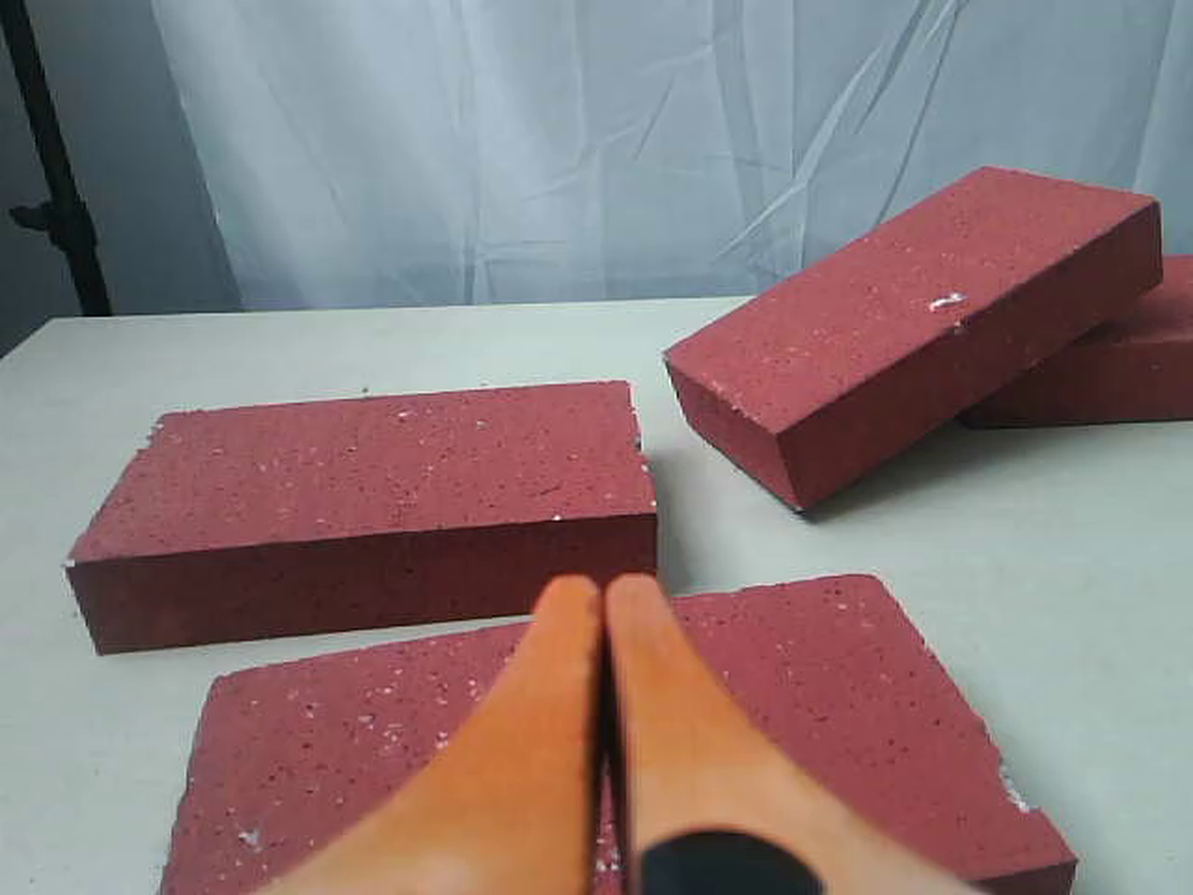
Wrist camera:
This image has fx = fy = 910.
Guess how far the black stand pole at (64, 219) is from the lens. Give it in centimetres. 74.5 centimetres
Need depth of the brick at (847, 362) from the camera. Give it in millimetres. 443 millimetres
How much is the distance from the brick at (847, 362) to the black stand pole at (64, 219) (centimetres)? 63.9 centimetres
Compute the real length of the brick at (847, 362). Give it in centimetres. 24.7 centimetres
